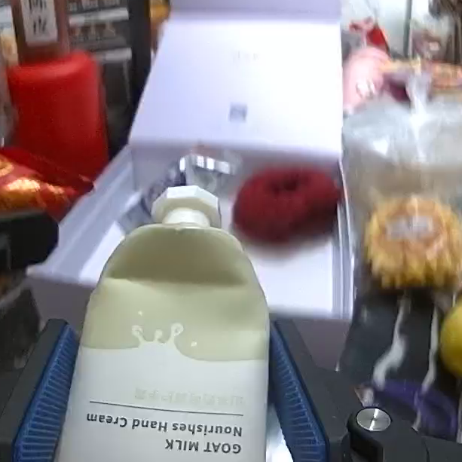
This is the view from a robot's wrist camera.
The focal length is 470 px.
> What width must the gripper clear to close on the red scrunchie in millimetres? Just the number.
94
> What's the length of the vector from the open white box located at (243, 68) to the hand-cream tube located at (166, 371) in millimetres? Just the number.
457
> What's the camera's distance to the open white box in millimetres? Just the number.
510
